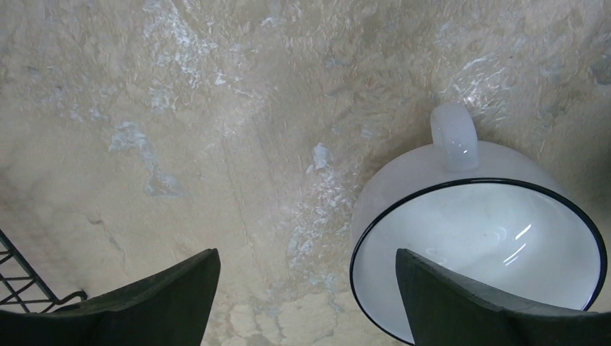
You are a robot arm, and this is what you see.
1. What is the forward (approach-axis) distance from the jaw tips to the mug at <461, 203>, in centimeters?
Around 4 centimeters forward.
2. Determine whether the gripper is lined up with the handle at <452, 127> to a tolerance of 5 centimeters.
no
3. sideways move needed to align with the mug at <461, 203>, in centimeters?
9 centimeters to the right, roughly.
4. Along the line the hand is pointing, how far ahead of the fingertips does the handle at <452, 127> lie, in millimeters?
26 millimeters in the pointing direction.
